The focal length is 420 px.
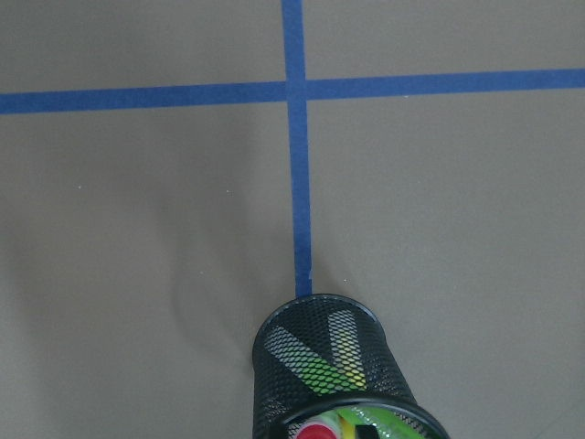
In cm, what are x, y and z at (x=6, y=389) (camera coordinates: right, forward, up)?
(-17.3, 25.5, -10.1)

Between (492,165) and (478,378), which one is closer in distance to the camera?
(492,165)

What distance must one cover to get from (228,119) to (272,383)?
133 millimetres

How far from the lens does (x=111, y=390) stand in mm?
260

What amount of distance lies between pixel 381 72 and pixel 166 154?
0.393 ft

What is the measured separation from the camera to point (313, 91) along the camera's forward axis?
21.9 cm

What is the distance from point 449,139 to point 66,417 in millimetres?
282

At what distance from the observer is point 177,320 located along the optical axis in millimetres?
250

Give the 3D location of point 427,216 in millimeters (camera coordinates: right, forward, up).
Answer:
(77, 242, 3)

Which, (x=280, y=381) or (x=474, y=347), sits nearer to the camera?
(x=280, y=381)

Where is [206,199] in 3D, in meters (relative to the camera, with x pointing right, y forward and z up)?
(-0.047, 0.231, 0.012)

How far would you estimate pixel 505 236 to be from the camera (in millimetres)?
248

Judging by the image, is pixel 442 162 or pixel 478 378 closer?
pixel 442 162

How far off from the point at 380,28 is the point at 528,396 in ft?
0.820

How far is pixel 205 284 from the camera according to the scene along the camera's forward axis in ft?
0.803

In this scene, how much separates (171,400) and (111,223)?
11.7 cm

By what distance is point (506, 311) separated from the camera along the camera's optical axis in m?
0.262

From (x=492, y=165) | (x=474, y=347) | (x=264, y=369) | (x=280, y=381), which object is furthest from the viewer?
(x=474, y=347)

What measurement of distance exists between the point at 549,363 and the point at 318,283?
0.163m

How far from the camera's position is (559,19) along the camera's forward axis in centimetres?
21.7

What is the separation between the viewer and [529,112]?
9.02 inches

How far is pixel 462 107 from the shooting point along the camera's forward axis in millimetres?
226

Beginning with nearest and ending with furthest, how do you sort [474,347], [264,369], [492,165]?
[264,369] < [492,165] < [474,347]
